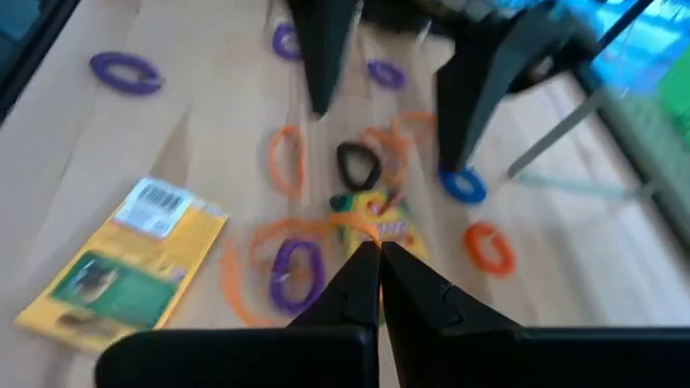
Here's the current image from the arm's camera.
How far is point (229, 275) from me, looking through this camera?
around 25.4 cm

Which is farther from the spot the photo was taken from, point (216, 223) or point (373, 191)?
point (373, 191)

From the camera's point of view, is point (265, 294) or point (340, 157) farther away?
point (340, 157)

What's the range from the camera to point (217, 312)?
around 23.8 cm

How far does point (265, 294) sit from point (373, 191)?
around 13.9 cm

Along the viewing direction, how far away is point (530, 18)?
around 14.2 cm

